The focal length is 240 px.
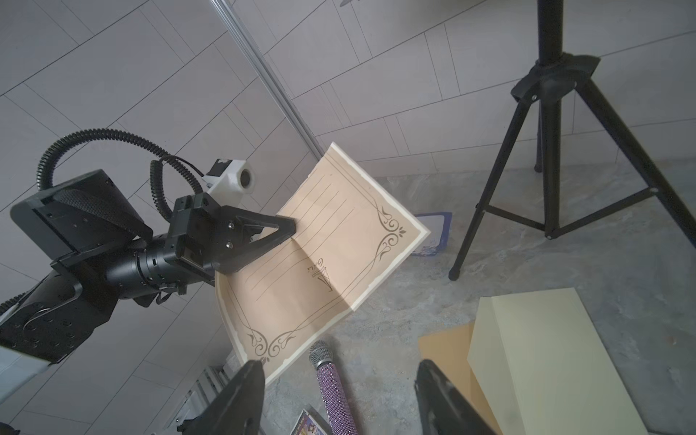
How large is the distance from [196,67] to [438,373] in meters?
0.831

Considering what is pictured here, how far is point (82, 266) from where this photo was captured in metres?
0.237

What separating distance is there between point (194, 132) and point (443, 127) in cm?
64.9

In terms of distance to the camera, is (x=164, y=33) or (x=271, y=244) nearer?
(x=271, y=244)

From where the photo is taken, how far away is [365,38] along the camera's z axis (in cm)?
52.6

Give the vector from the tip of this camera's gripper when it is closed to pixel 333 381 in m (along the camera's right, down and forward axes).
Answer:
(-0.006, 0.212, 0.361)

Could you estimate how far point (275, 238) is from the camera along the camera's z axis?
269mm

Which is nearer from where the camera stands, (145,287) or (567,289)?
(145,287)

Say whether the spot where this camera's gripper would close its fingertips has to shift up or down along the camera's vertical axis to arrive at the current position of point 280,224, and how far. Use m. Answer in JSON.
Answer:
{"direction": "up", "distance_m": 0.057}

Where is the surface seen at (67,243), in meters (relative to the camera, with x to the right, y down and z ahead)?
(-0.247, 0.011, 0.224)

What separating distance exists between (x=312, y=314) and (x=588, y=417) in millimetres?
364

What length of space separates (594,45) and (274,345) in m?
0.579

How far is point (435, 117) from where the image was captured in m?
0.578

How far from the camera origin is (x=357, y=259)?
9.29 inches

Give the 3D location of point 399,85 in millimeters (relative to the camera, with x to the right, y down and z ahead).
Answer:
(145, -313, 565)

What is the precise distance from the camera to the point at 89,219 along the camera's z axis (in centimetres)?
22.6

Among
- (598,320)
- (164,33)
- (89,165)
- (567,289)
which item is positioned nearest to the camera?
(598,320)

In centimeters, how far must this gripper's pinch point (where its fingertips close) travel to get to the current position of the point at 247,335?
16.8

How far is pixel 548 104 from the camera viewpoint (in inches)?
10.27

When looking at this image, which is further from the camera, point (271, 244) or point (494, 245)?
point (494, 245)

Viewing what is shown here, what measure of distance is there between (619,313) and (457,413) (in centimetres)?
45.1

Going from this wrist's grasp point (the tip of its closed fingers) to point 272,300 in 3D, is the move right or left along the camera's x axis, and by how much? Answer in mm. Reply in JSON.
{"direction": "left", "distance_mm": 64}

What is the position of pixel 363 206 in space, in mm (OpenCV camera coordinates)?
(27, -22, 247)

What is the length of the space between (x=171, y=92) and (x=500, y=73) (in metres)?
0.747

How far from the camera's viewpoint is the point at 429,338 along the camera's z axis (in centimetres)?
44.8

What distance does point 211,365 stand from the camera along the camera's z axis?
738mm

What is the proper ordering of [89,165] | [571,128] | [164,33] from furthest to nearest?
[164,33] → [89,165] → [571,128]
